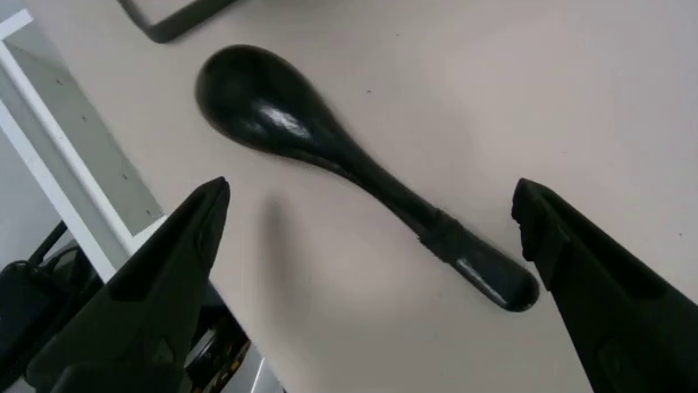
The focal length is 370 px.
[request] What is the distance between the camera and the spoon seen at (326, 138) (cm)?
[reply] around 14.1 cm
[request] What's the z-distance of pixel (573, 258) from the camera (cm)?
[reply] around 9.5 cm
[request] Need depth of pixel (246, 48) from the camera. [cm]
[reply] around 15.3 cm
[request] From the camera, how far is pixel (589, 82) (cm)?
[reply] around 17.4 cm
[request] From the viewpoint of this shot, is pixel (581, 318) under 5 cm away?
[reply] no
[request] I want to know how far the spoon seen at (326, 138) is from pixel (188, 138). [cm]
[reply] around 6.7 cm
